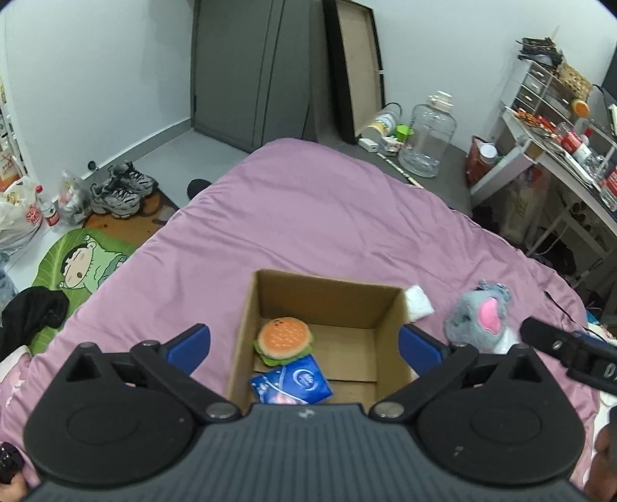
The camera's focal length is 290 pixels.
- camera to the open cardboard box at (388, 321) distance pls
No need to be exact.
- Looking through the camera, the open cardboard box at (388, 321) is about 0.30 m away.
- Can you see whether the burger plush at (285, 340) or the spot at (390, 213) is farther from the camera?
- Out of the burger plush at (285, 340) and the spot at (390, 213), the one further from the camera is the spot at (390, 213).
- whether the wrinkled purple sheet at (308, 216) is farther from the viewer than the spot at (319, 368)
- yes
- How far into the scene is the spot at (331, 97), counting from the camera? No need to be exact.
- The spot at (331, 97) appears at a camera distance of 0.65 m.
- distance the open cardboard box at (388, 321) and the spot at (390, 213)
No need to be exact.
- The open cardboard box at (388, 321) and the spot at (390, 213) sit about 0.26 m from each other.
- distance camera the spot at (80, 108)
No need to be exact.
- The distance from the camera to the spot at (80, 108) is 0.77 m.
